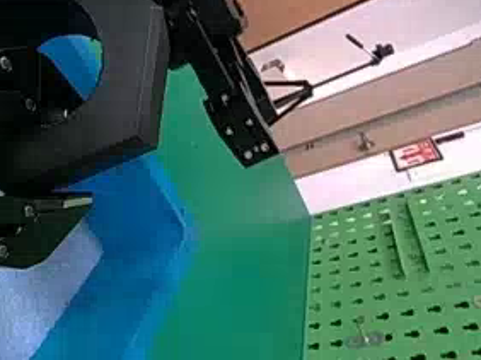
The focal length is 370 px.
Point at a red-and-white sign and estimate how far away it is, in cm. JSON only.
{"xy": [415, 154], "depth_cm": 141.8}
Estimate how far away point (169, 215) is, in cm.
34.3
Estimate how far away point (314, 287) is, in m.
0.91
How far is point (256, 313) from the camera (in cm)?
64.7
